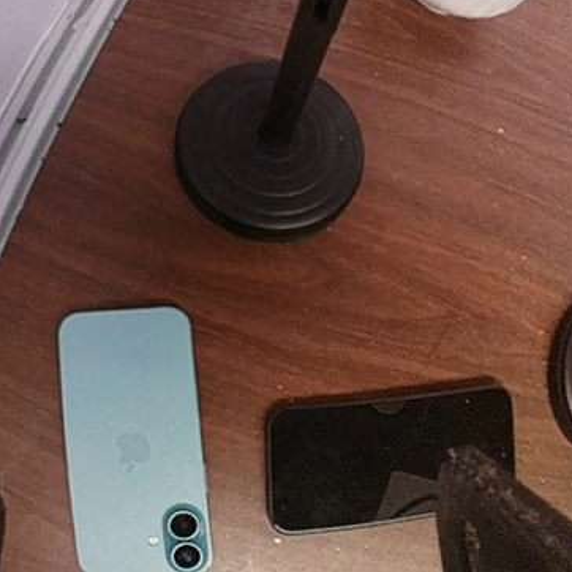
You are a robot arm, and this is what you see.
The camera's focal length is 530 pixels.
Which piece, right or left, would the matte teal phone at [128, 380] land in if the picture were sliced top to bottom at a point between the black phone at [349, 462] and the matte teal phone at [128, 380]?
Left.
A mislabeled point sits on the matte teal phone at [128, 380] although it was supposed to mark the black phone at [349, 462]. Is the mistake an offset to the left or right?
Left.
